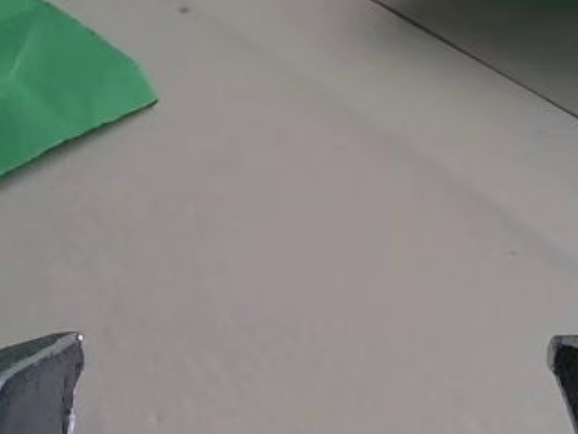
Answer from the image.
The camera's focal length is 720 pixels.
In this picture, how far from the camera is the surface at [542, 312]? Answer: Roughly 187 mm from the viewpoint.
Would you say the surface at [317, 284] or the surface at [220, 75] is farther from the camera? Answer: The surface at [220, 75], I'd say.
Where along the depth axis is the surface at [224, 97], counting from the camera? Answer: Estimated at 244 mm.
